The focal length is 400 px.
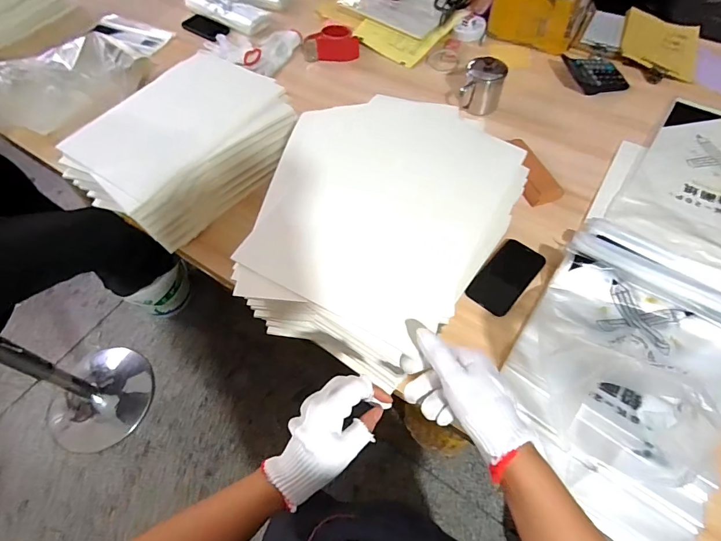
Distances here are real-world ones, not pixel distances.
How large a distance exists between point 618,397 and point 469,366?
1.195 feet

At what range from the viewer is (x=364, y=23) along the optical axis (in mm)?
1141

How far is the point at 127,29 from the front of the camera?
4.056 ft

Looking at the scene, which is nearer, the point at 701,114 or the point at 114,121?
the point at 114,121

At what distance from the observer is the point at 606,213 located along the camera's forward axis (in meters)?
0.78

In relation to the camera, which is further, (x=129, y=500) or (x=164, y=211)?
(x=129, y=500)

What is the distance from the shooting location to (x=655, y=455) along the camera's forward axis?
1.748ft

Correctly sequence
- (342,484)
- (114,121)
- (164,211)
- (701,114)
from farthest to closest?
1. (342,484)
2. (701,114)
3. (114,121)
4. (164,211)

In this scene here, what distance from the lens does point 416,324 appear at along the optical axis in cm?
44.8

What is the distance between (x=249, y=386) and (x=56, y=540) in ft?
2.41

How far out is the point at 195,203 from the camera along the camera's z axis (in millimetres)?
776

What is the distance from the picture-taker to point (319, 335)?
2.238 feet

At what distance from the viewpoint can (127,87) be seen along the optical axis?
1.00 metres

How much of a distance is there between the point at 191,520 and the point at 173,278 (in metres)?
1.34

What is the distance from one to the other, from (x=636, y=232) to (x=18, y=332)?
2.06 meters

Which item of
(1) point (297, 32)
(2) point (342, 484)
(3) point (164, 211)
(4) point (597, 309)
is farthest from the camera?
(2) point (342, 484)

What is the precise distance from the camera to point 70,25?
1372 mm

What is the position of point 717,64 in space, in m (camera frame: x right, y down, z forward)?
(0.995, -0.574, 1.116)

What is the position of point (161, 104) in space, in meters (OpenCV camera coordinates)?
(-0.425, -0.353, 0.853)

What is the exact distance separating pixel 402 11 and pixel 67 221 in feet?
3.58

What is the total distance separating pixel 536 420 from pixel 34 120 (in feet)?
4.15

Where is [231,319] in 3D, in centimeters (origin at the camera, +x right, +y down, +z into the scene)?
(-52.3, 19.8, 161.7)

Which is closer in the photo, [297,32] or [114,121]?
[114,121]
